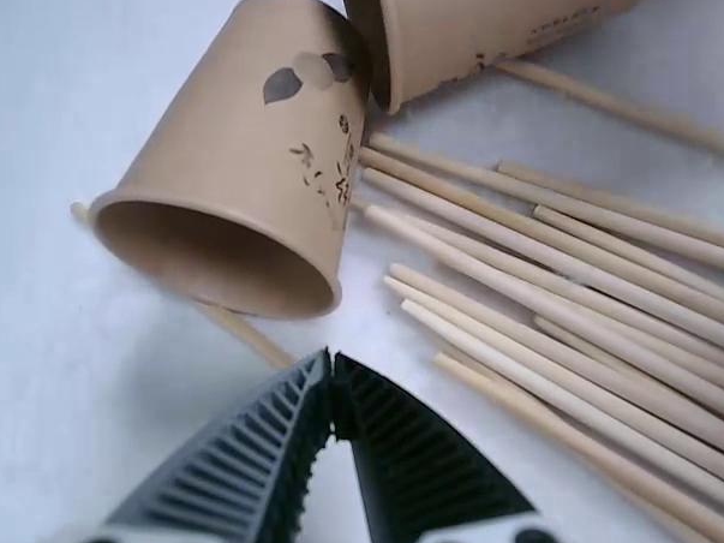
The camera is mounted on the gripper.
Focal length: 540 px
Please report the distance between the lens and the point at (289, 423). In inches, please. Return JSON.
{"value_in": 4.1}
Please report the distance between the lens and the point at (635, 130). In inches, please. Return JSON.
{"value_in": 6.5}
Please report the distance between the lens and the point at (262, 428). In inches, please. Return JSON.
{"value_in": 4.0}
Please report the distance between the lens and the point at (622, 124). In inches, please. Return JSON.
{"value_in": 6.5}
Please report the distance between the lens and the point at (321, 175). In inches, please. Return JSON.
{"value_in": 5.3}
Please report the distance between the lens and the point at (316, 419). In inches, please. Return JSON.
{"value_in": 4.6}
